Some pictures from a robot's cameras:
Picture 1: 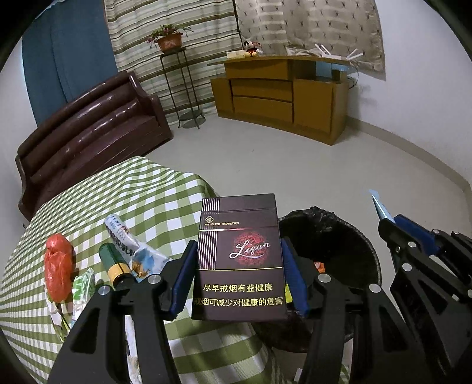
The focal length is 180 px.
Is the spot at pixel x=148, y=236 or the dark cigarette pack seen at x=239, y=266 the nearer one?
dark cigarette pack seen at x=239, y=266
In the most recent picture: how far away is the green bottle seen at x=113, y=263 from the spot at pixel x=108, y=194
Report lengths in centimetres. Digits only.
18.7
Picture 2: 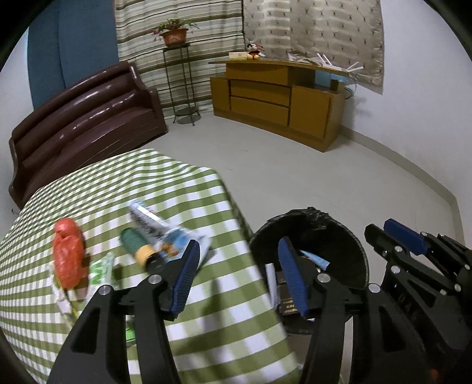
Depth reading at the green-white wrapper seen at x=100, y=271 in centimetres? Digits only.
12.0
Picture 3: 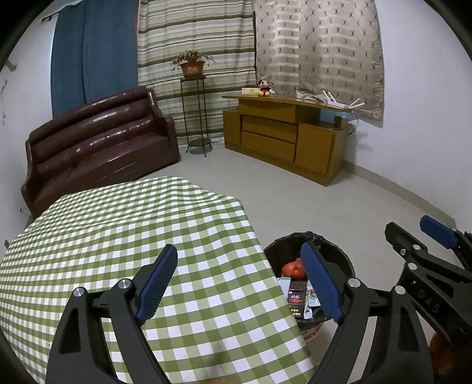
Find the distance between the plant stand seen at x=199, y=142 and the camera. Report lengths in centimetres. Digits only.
206.9
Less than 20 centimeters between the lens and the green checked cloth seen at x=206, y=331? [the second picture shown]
Yes
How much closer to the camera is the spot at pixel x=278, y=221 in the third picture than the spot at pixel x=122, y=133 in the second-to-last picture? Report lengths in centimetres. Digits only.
23.3
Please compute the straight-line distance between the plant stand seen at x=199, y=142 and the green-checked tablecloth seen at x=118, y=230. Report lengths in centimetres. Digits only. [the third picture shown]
195.4
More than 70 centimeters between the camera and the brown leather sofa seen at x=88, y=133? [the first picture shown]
Yes
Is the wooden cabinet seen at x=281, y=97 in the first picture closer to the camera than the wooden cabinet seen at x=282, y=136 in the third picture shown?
Yes
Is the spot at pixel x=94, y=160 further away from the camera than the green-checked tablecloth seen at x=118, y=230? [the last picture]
Yes
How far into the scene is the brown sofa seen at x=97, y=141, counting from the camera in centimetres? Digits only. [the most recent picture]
146.0
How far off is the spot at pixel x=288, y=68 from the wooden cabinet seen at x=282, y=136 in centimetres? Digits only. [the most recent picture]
88.2
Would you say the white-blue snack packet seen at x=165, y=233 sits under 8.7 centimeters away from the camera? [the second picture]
No
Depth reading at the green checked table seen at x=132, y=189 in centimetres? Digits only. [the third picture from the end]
25.8
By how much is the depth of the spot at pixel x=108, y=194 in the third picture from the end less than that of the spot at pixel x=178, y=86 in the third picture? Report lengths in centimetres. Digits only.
160.9
